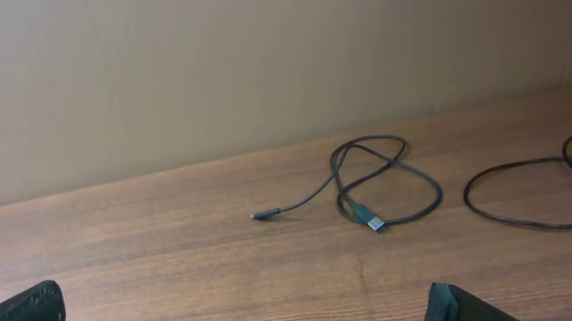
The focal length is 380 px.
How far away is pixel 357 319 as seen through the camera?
0.307m

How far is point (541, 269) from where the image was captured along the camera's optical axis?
12.66 inches

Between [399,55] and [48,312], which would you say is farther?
[399,55]

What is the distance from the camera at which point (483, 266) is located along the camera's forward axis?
335 millimetres

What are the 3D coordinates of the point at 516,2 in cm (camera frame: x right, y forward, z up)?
(33.0, 57.9, 22.8)

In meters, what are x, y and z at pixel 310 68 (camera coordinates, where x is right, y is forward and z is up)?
(0.036, 0.595, 0.142)

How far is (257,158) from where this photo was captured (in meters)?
0.610

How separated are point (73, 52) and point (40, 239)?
28.1 centimetres

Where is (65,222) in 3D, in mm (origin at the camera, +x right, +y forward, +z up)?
(-327, 536, -93)

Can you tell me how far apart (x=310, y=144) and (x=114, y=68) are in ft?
1.074

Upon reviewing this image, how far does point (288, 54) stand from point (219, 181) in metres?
0.219

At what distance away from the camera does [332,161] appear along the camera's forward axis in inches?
21.65

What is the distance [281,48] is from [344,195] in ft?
0.822

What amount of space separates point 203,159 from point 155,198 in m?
0.123

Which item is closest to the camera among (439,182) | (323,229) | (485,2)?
(323,229)

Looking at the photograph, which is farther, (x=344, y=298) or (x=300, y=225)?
(x=300, y=225)

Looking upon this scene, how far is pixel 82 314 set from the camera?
36.0 centimetres

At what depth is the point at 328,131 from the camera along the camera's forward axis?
0.642m

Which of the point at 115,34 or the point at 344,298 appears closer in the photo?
the point at 344,298

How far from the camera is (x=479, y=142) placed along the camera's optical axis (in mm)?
521

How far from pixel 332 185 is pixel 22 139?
51.8 cm

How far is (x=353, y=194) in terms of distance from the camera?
466 millimetres

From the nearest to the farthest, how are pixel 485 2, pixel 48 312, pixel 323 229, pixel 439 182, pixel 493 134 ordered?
1. pixel 48 312
2. pixel 323 229
3. pixel 439 182
4. pixel 493 134
5. pixel 485 2
